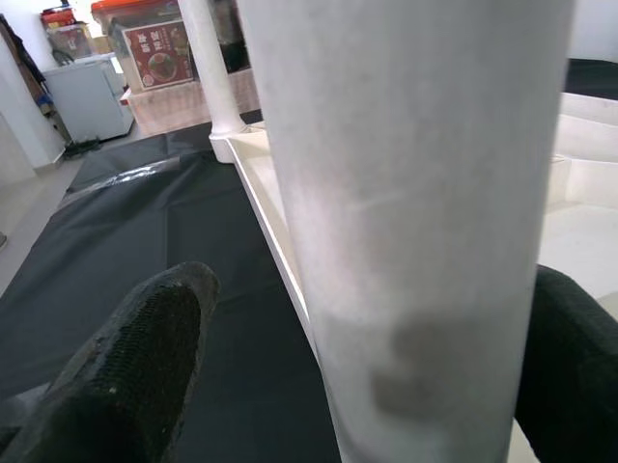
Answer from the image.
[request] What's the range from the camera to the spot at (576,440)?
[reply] 62 mm
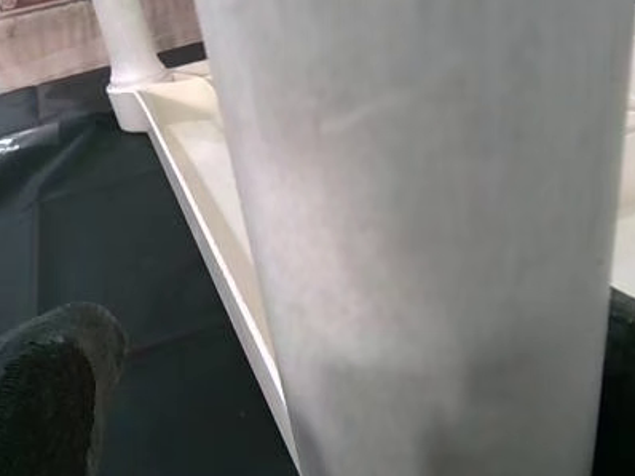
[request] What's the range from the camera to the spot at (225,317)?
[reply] 270 mm
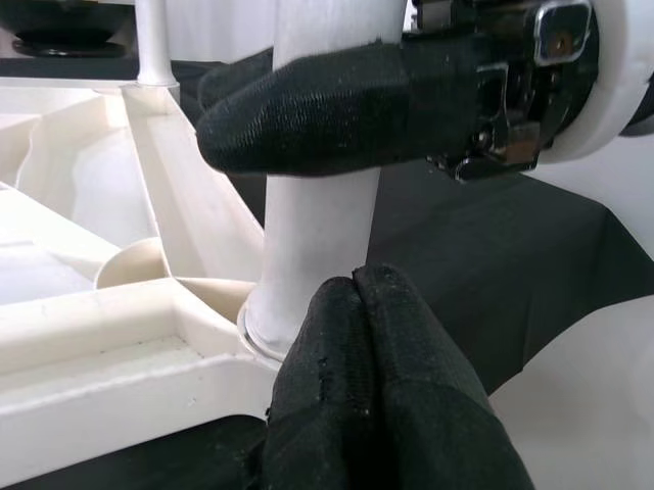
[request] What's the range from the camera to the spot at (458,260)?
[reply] 298 mm
